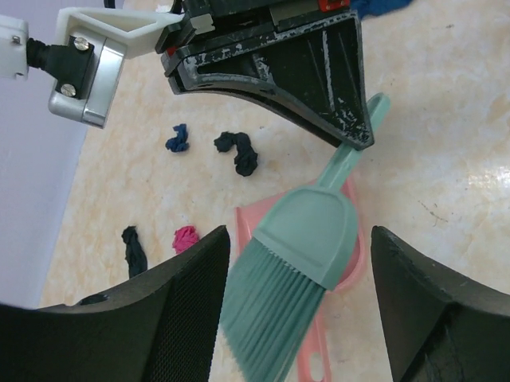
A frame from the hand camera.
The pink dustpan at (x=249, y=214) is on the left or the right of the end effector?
The pink dustpan at (x=249, y=214)? left.

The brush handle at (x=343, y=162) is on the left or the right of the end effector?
The brush handle at (x=343, y=162)? right.

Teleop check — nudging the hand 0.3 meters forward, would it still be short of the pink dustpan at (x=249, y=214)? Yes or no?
No

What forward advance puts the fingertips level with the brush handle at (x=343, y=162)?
Roughly 7.7 centimeters.

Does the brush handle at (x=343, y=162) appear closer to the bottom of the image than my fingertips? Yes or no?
No.

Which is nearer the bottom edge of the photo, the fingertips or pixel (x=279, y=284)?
Pixel (x=279, y=284) is closer to the bottom edge than the fingertips.

